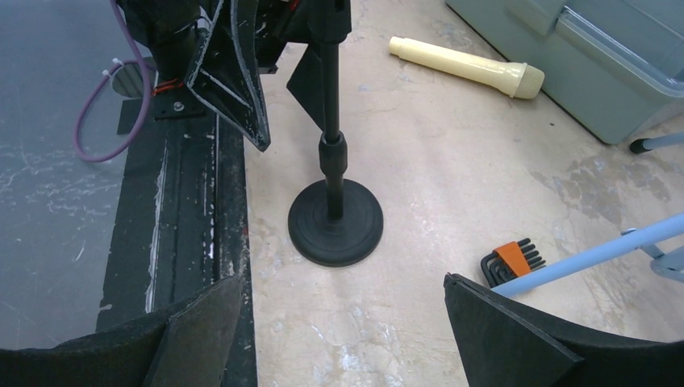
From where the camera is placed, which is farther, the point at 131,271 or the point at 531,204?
the point at 531,204

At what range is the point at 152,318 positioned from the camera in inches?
3.62

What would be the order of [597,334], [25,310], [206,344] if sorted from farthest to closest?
[25,310] → [206,344] → [597,334]

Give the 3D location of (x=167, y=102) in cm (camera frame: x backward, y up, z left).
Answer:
(-49.2, 13.4, 25.6)

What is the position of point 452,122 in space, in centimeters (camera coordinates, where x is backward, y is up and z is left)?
(-49.8, 10.8, -14.8)

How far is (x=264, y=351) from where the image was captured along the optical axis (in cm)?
33.8

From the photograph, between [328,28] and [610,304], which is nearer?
[328,28]

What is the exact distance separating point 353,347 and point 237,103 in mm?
249

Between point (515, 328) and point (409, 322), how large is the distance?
0.938 ft

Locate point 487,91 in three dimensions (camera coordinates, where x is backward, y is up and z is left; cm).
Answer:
(-53.0, 16.2, -21.2)

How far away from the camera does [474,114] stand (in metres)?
0.506

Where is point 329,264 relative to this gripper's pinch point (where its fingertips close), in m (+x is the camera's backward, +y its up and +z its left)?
(-0.232, -0.036, 0.018)

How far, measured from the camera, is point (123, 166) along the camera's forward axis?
0.440 m

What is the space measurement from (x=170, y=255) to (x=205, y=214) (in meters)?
0.060

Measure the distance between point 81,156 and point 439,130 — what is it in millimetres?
474

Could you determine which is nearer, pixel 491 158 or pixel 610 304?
pixel 610 304

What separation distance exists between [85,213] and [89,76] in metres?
0.250

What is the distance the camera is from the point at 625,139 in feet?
1.505

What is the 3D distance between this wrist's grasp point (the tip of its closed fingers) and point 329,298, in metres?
0.230

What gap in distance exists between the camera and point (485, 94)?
528 millimetres

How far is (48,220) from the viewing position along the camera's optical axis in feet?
1.304

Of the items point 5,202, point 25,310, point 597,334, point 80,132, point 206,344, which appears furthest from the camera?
point 80,132

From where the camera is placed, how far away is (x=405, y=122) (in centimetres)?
49.5

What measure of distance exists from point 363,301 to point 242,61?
0.252 m

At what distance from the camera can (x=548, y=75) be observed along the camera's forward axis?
502 mm

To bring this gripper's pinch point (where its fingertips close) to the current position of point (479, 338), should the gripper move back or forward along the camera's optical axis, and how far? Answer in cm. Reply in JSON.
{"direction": "back", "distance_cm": 3.9}

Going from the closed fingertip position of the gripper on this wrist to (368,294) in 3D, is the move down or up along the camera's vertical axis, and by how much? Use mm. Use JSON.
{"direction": "down", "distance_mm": 66}
